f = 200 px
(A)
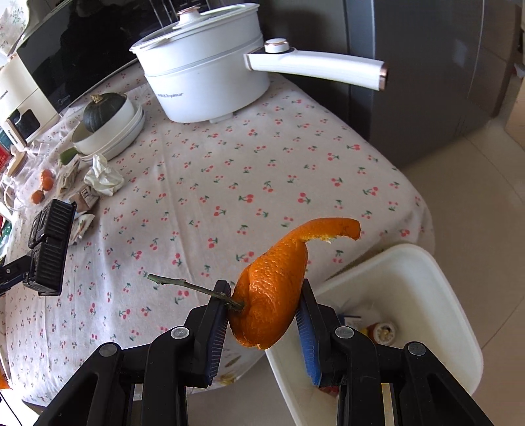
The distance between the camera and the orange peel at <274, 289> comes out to 9.4 centimeters.
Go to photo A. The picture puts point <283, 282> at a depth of 9.6 centimeters.
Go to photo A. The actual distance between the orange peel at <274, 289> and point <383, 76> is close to 26.0 centimeters.
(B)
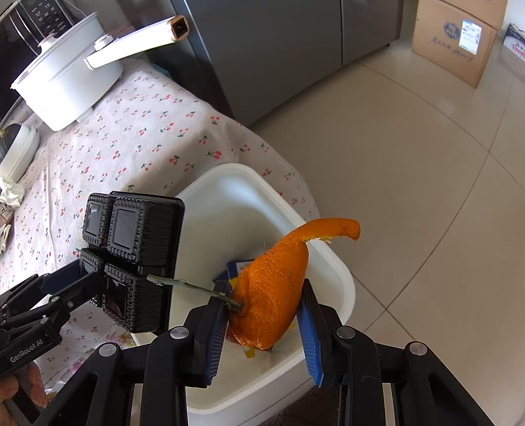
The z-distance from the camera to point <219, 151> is 24.8 centimeters.
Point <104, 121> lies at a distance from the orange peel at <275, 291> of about 42.1 centimeters.
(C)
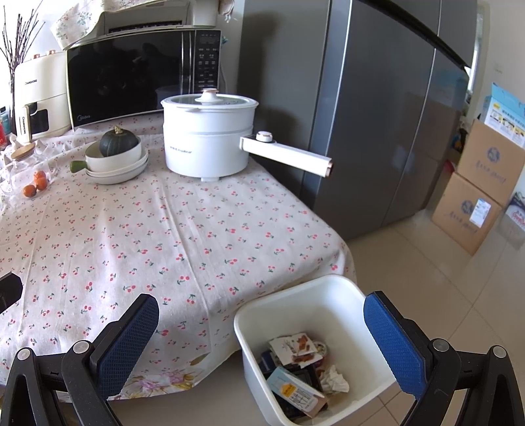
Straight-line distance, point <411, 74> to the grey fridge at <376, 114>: 32.1 centimeters.
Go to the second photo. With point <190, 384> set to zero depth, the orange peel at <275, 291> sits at 3.4 centimeters.
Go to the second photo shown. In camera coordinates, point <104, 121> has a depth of 30.5 centimeters.
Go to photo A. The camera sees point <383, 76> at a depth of 18.8 centimeters.
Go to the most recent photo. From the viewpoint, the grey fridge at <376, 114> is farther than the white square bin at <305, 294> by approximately 26.6 centimeters.
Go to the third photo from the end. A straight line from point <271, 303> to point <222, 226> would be 15.9 centimeters long.
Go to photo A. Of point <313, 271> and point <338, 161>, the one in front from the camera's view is point <313, 271>.
